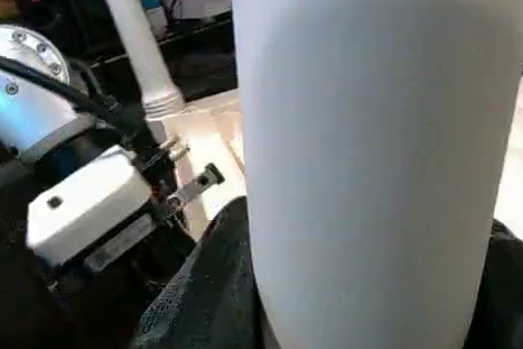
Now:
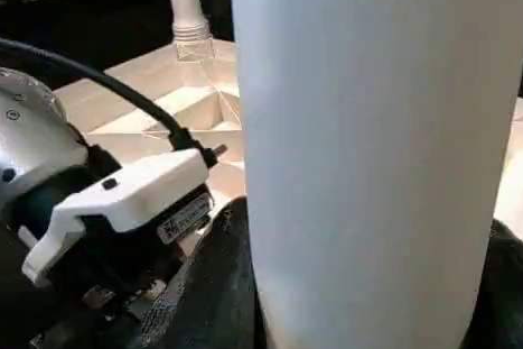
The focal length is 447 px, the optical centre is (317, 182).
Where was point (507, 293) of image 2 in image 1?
on the gripper
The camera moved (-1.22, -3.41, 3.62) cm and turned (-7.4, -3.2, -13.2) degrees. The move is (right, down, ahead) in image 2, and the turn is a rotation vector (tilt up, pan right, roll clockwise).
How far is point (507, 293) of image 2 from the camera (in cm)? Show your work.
In image 1: it moves with the camera, so can't triangulate
Depth ≈ 6.5 cm
